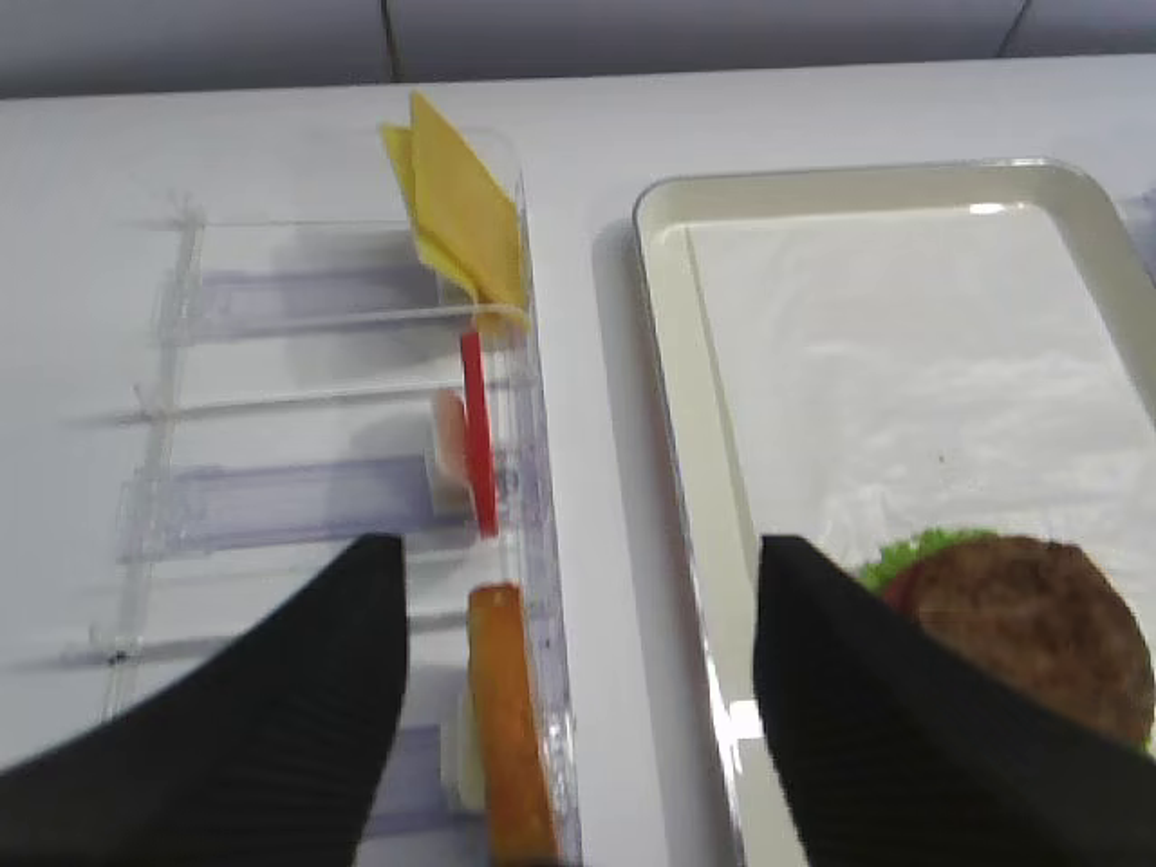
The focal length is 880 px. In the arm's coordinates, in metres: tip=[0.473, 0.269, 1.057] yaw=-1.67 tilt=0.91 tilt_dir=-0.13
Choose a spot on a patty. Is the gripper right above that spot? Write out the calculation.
Patty: at (1017, 604)
Going straight down, the gripper lands at: (560, 774)
Gap right in the picture ≈ 0.174 m
Gap up in the picture ≈ 0.064 m
Picture right, in the arm's axes = (cos(yaw), sin(yaw)) = (cos(-1.67), sin(-1.67)) = (-0.099, -0.995)
Picture up, in the arm's axes = (-sin(yaw), cos(yaw)) = (0.995, -0.099)
Move = gap right * picture right + gap up * picture up = 0.174 * (-0.099, -0.995) + 0.064 * (0.995, -0.099) = (0.046, -0.179) m
New position = tip + move = (0.473, 0.269) + (0.046, -0.179) = (0.519, 0.090) m
Distance to move = sqrt(0.046^2 + (-0.179)^2) = 0.185 m
Lined up (within 0.02 m)? 0.185 >= 0.02, so no
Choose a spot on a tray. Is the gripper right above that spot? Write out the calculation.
Tray: at (900, 351)
Going straight down, the gripper lands at: (560, 774)
Gap right in the picture ≈ 0.171 m
Gap up in the picture ≈ 0.203 m
Picture right, in the arm's axes = (cos(yaw), sin(yaw)) = (cos(-1.67), sin(-1.67)) = (-0.099, -0.995)
Picture up, in the arm's axes = (-sin(yaw), cos(yaw)) = (0.995, -0.099)
Move = gap right * picture right + gap up * picture up = 0.171 * (-0.099, -0.995) + 0.203 * (0.995, -0.099) = (0.185, -0.190) m
New position = tip + move = (0.473, 0.269) + (0.185, -0.190) = (0.658, 0.079) m
Distance to move = sqrt(0.185^2 + (-0.190)^2) = 0.265 m
Lined up (within 0.02 m)? 0.265 >= 0.02, so no
